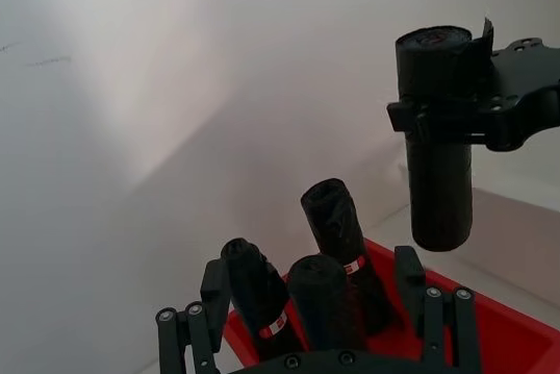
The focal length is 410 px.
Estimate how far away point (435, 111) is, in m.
0.224
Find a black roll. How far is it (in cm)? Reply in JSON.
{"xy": [321, 289], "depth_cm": 24.6}
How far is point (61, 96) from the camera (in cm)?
40.0
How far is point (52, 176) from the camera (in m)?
0.402
